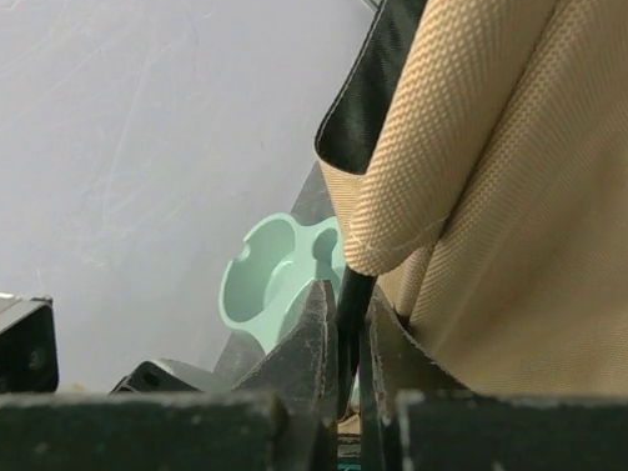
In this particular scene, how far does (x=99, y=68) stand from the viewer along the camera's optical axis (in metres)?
0.610

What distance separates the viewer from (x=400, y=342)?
0.323ft

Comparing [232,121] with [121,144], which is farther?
[232,121]

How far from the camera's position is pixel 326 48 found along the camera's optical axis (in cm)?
76.8

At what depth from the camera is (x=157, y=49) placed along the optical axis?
0.641 metres

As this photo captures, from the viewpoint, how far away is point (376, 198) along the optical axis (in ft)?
0.324

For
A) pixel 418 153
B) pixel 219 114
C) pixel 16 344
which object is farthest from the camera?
pixel 219 114

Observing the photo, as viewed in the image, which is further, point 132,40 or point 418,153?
point 132,40

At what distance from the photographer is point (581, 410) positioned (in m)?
0.033

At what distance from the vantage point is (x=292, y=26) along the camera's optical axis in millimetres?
734

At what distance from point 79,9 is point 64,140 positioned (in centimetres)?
14.0

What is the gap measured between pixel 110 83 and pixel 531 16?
2.006 feet

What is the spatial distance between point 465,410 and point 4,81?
0.642m

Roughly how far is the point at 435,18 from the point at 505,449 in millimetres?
70

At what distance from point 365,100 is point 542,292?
0.265 ft

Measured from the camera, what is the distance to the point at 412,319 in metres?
0.125

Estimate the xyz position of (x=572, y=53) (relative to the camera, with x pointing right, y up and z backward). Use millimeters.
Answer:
(44, 31, -88)

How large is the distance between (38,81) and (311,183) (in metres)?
0.317

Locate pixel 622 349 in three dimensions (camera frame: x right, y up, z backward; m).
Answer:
(0.096, -0.035, -0.159)

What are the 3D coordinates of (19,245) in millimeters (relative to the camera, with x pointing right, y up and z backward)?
(-309, -10, -593)

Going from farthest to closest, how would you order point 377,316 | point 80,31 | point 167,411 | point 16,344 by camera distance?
1. point 80,31
2. point 16,344
3. point 377,316
4. point 167,411

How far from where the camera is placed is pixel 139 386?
0.743 ft
